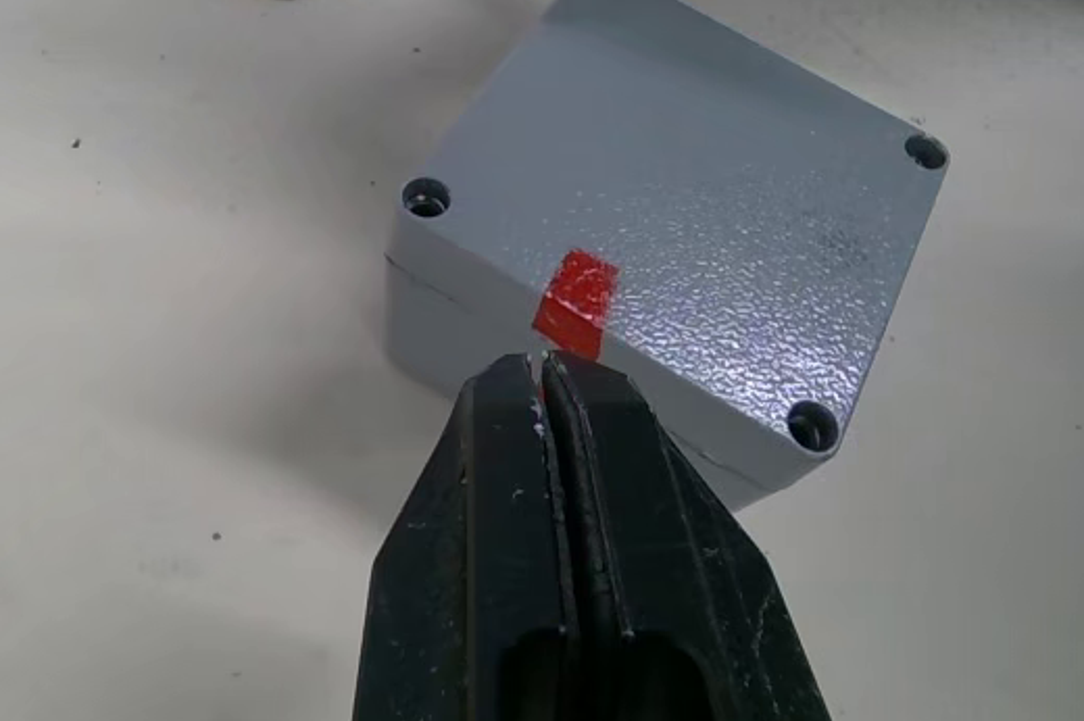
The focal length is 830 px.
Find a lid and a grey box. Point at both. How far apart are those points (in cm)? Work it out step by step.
Lid: at (707, 209), depth ≈ 13.7 cm
Grey box: at (459, 326), depth ≈ 14.5 cm
Gap across the image ≈ 4.6 cm
Depth gap = 14.5 − 13.7 = 0.8 cm
Straight-line distance = √(gap across the image² + depth gap²) = √(4.6² + 0.8²) = 4.7 cm
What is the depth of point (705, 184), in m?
0.14
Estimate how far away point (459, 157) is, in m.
0.13
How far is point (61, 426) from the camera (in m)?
0.16
